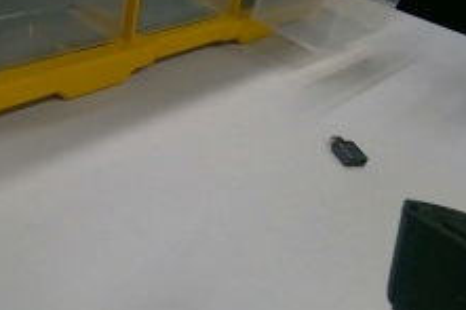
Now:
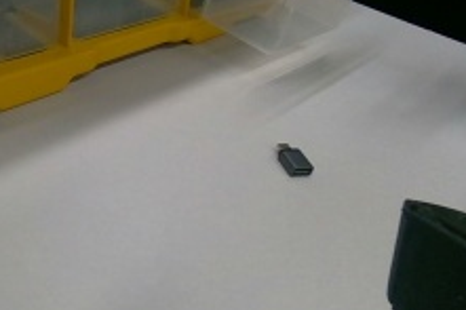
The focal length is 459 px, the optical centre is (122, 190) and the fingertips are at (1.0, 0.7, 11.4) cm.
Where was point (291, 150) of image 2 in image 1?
[345, 142]
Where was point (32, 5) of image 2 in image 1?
[95, 2]
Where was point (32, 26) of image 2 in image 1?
[96, 21]
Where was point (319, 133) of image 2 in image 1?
[367, 128]
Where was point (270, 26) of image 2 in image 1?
[315, 28]
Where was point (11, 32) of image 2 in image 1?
[76, 27]
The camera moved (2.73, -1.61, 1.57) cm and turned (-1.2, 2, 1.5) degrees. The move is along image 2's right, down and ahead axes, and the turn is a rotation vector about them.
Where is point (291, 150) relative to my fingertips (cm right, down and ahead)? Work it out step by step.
Match in image 1: (345, 142)
Lens distortion: small
With the camera's turn undone = (345, 142) rotated by (1.2, -2, -1.5) degrees = (325, 128)
Parallax in x = 325 − 291 = 34 px
Pixels from centre = 325 − 122 = 203 px
Depth = (focal length × move right − pixels from centre × move ahead) ÷ parallax = (459 × 2.73 − 203 × 1.57) ÷ 34 = (1253.07 − 318.71) ÷ 34 = 934.36 ÷ 34 = 27.5 cm
Right of the camera = (x − centre x) × depth ÷ focal length = (291 − 122) × 27.5 ÷ 459 = 10.1 cm
Down from the camera = (y − centre y) × depth ÷ focal length = (150 − 190) × 27.5 ÷ 459 = -2.4 cm
From the fingertips = (right, down, depth) − fingertips = (10.1, -2.4, 27.5) − (1.0, 0.7, 11.4) = (9.1, -3.1, 16.1) cm
Between the fingers? no
